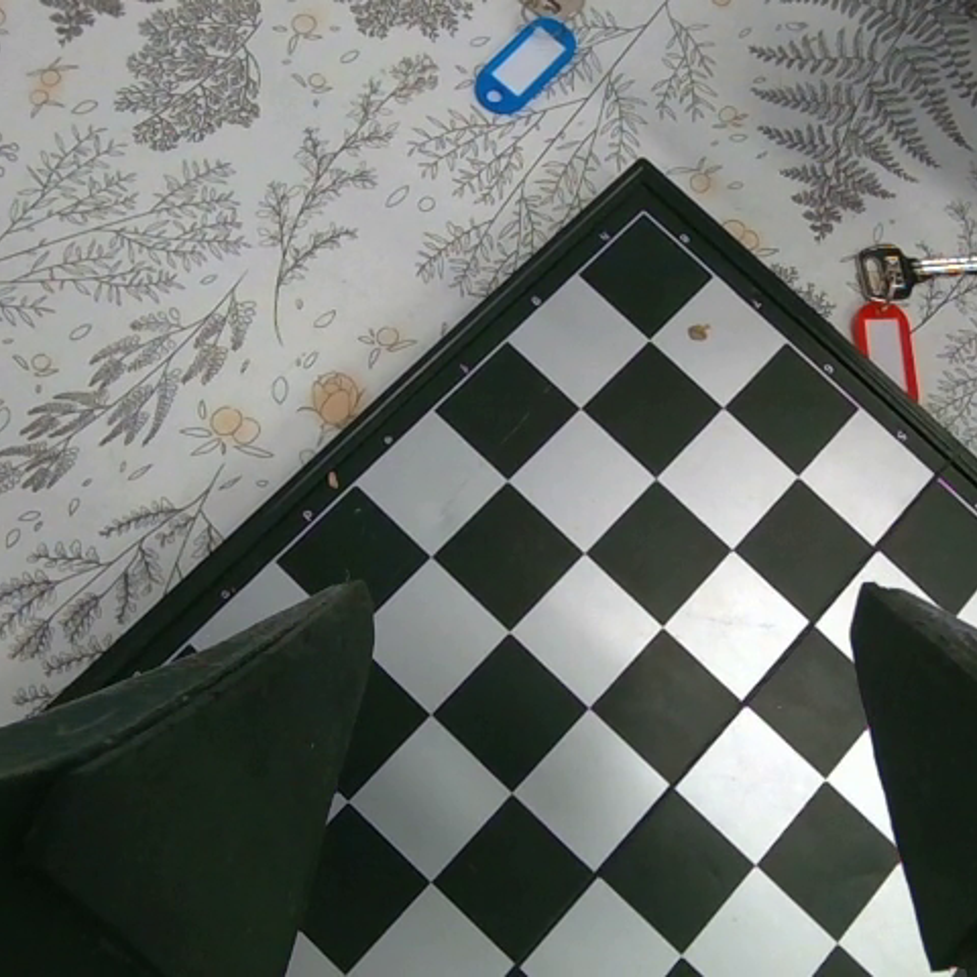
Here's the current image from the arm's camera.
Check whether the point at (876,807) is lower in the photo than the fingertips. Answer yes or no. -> Yes.
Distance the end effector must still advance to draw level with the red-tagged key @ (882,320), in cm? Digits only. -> 19.2
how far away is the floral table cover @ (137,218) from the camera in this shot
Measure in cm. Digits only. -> 31.9
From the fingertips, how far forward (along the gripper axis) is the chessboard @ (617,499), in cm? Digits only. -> 10.9
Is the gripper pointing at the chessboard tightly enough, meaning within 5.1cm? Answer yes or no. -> No.
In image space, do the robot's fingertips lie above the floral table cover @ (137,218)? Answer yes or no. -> No.
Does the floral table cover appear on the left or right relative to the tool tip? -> left
